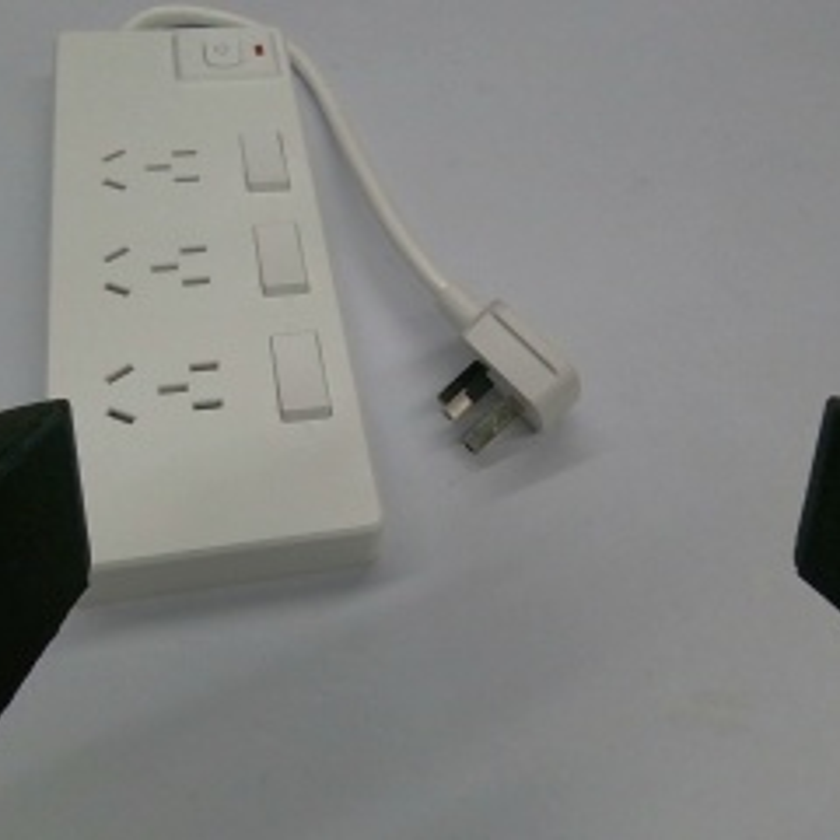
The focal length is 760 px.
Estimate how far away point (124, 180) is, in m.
0.25
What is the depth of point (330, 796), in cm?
18.5
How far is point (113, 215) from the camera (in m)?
0.24
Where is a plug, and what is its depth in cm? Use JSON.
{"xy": [516, 376], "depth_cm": 21.7}
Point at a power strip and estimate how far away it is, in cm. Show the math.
Position in the image: (190, 316)
Opposite edges: (51, 329), (329, 273)
Span in pixels = √((329 - 51)² + (329 - 273)²) = 284 px
True span ≈ 8.2 cm
Distance from the camera = focal length · true span / span in pixels = 760 · 8.2 / 284 = 21.9 cm
